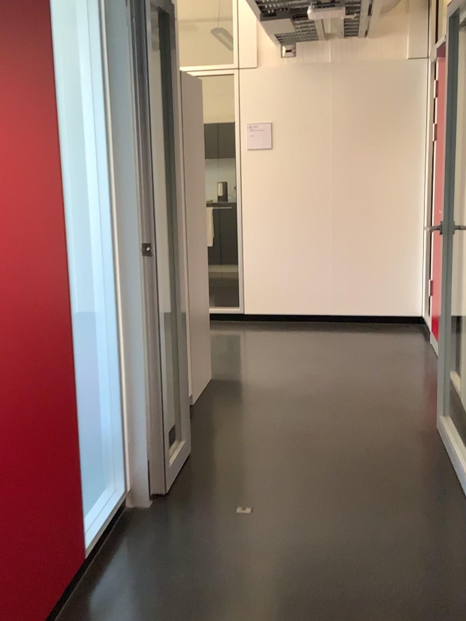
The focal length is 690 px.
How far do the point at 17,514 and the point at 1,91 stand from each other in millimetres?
1146

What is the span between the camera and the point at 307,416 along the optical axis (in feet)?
12.6

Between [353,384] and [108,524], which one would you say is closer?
[108,524]

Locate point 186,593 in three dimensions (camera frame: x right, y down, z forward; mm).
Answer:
(-152, 928, 2331)

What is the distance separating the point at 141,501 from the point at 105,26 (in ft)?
6.20

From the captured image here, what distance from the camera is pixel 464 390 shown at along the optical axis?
2.77m

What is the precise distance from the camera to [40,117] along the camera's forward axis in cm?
201

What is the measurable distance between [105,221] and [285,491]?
4.49 ft

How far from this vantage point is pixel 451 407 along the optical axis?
9.86ft

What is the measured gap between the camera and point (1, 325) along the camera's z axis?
5.95 feet

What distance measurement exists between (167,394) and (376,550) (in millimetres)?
1125

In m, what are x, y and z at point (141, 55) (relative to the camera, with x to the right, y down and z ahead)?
(-0.36, -1.00, 2.66)

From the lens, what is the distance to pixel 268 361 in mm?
4895

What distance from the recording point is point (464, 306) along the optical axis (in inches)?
105

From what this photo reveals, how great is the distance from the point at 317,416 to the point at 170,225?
1.41 m

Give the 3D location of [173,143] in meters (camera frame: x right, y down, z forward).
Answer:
(-0.28, -0.79, 3.23)

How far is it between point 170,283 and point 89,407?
84 cm

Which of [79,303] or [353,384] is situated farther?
[353,384]

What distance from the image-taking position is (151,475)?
2.97 meters

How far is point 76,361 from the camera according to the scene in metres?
2.39
